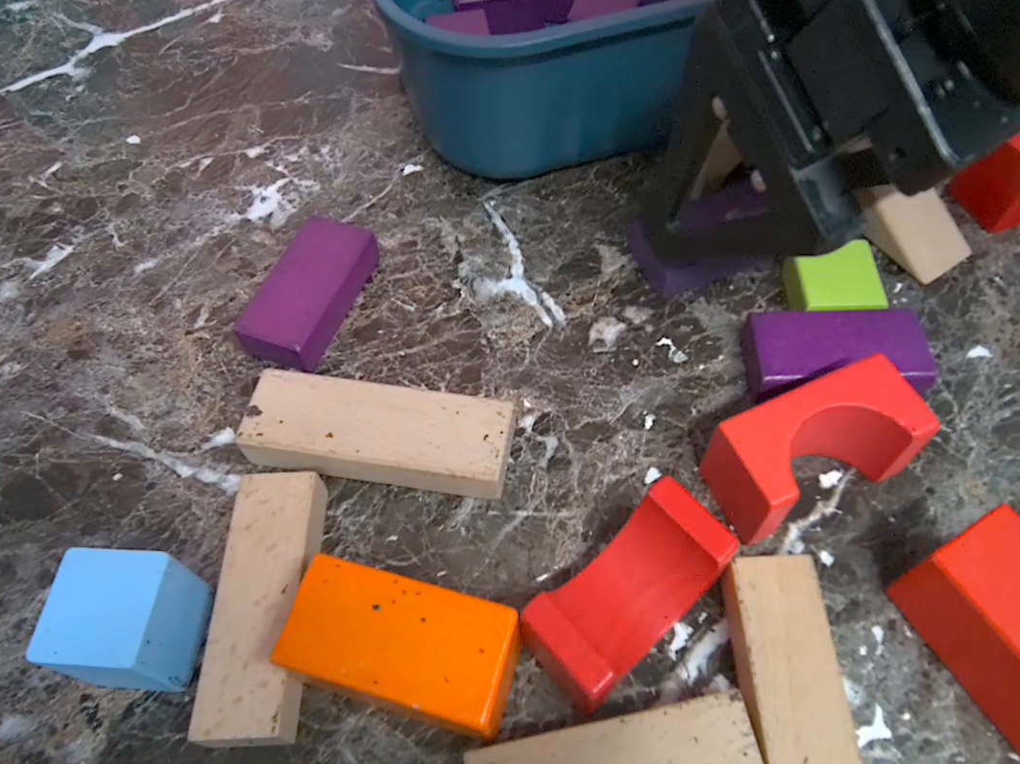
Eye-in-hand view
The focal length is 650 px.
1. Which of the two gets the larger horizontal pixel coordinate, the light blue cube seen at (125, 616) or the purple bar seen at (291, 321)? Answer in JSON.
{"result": "the purple bar"}
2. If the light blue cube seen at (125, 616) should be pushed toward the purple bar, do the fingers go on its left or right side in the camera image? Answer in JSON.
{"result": "left"}
